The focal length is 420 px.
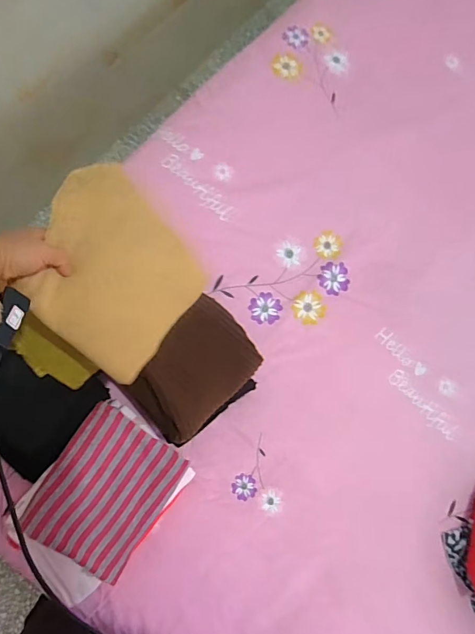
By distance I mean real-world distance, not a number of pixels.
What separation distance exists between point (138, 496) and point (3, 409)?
24.2cm

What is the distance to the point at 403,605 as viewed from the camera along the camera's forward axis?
0.735 m

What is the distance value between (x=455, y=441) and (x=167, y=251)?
0.675m

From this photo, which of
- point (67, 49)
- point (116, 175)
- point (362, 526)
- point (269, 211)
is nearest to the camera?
point (116, 175)

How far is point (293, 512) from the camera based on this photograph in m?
0.731

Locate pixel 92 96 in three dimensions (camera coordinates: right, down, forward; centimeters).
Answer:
(-39.8, -56.7, 117.5)

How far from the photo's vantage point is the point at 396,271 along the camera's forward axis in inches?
36.19

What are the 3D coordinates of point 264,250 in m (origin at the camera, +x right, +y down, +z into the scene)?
(0.041, -0.114, 0.863)

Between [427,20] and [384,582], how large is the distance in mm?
1186

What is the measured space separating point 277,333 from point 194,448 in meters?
0.267

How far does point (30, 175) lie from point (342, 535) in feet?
3.682

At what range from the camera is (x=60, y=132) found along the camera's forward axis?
112.1 centimetres

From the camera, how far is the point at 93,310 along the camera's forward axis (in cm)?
50.1

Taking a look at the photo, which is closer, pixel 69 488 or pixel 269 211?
pixel 69 488

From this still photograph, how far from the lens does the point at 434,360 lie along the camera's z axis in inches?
34.48

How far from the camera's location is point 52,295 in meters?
0.482

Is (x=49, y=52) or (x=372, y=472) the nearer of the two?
(x=372, y=472)

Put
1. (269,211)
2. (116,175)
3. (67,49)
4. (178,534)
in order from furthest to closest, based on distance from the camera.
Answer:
(67,49)
(269,211)
(178,534)
(116,175)

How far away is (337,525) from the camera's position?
2.473 feet

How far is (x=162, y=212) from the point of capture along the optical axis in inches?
31.45

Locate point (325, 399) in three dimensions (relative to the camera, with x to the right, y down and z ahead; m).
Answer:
(0.159, 0.168, 0.815)

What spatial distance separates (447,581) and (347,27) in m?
1.135

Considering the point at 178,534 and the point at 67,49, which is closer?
the point at 178,534
